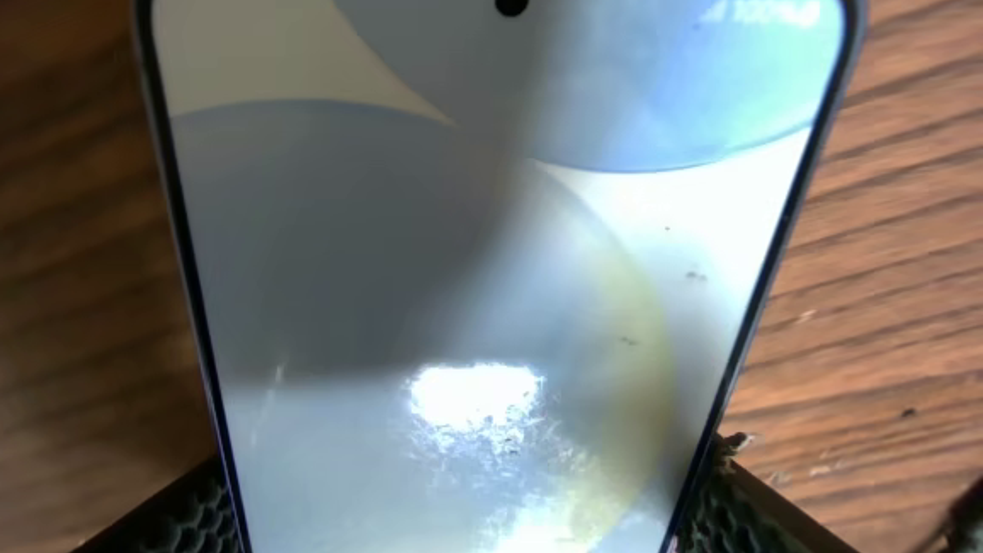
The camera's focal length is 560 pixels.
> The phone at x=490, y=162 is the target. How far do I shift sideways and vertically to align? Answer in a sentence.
Move the gripper 0.3 inches right and 2.3 inches up.
